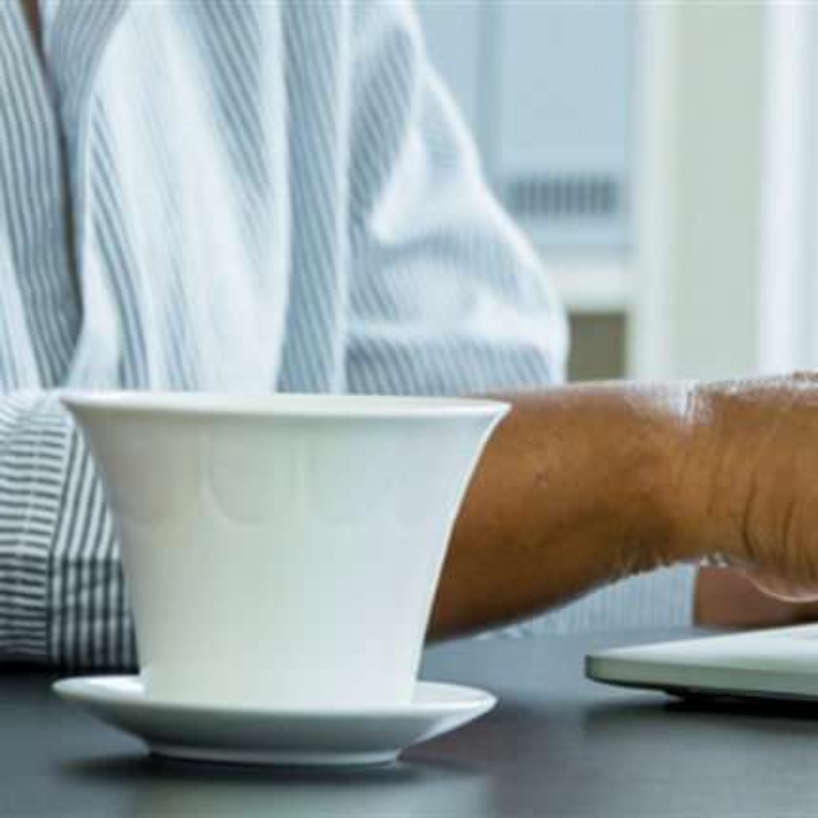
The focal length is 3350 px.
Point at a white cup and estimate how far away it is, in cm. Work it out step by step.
Position in the image: (284, 537)
Edges: (120, 537), (447, 537)
Size in the image = 447 - 120 = 327 px
Actual size ≈ 7.7 cm
Distance from the camera = focal length · actual size / size in the image = 3350 · 7.7 / 327 = 78.9 cm
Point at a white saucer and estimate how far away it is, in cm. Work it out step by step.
Position in the image: (274, 725)
Edges: (54, 687), (491, 706)
Size in the image = √((491 - 54)² + (706 - 687)²) = 437 px
Actual size ≈ 10.4 cm
Distance from the camera = focal length · actual size / size in the image = 3350 · 10.4 / 437 = 79.7 cm
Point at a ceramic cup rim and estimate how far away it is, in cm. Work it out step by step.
Position in the image: (284, 406)
Edges: (59, 398), (508, 406)
Size in the image = √((508 - 59)² + (406 - 398)²) = 449 px
Actual size ≈ 10.5 cm
Distance from the camera = focal length · actual size / size in the image = 3350 · 10.5 / 449 = 78.3 cm
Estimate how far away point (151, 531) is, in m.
0.795
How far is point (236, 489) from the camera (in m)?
0.782
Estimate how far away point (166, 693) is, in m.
0.801
